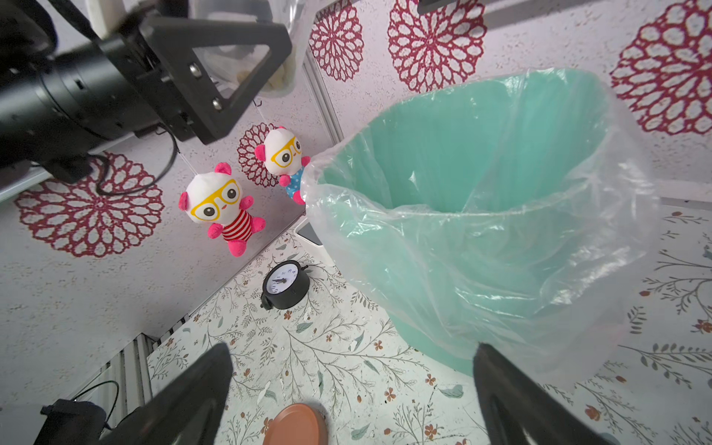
how much left or right till im lined up with the black alarm clock
Give it in cm. Answer: left 13.7 centimeters
What's the planar correction from the current tool axis to the brown lid in cm? Answer: left 7.2 centimeters / down 27.7 centimeters
Moving forward 6.2 centimeters along where it's aimed, does the hand stay short of the brown lid? Answer: yep
Tell me how far into the scene the black alarm clock sits, measured from the camera. Give it in cm. Answer: 49.2 centimeters
